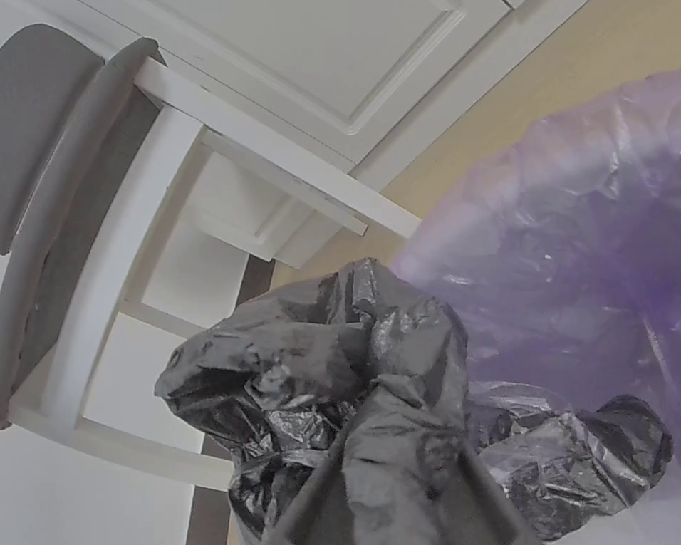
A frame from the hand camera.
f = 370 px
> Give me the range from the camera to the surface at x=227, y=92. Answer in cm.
Roughly 60.8 centimetres.
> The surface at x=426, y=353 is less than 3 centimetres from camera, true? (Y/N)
N
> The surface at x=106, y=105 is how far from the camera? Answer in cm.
I'd say 24.5 centimetres.
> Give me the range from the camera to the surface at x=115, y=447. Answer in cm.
Approximately 33.6 centimetres.
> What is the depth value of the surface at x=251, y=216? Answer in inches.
Its depth is about 33.9 inches.
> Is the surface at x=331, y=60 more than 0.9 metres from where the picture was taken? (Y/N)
N
